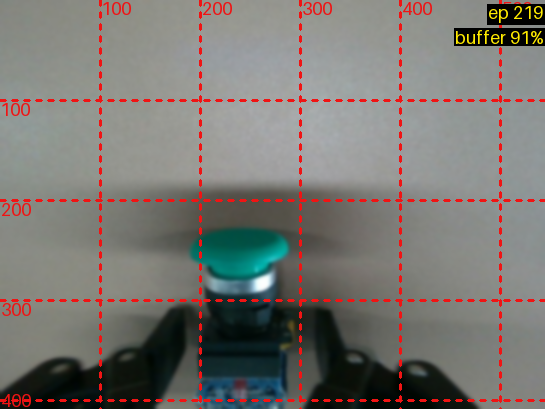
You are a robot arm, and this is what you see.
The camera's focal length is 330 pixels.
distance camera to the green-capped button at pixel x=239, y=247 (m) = 0.129
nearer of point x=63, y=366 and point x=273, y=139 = point x=63, y=366
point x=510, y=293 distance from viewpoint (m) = 0.148
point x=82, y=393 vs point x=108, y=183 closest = point x=82, y=393
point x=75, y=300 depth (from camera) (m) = 0.158
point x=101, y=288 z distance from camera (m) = 0.157
